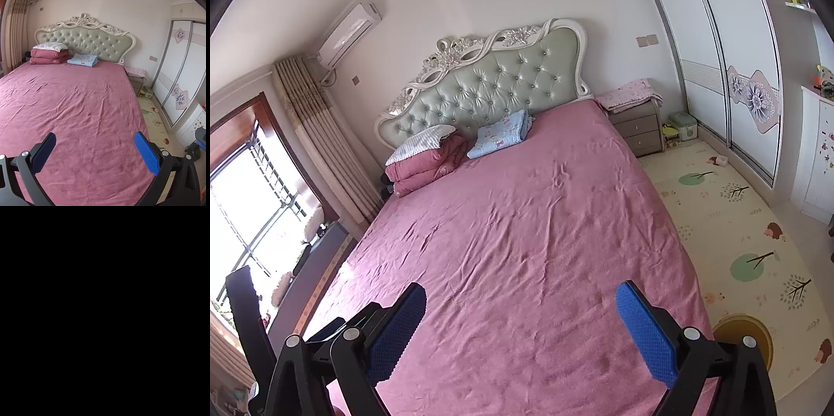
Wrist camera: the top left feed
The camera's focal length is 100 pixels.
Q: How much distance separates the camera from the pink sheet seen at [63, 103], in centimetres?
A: I'd estimate 70.7 centimetres.
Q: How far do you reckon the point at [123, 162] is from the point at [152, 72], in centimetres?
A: About 219.8 centimetres.
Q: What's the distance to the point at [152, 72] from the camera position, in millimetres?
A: Approximately 2036 millimetres.
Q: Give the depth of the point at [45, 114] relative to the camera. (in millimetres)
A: Depth: 581 millimetres.
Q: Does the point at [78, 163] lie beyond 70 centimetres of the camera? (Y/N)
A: N
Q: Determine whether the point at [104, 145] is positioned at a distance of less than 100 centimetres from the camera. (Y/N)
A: Y
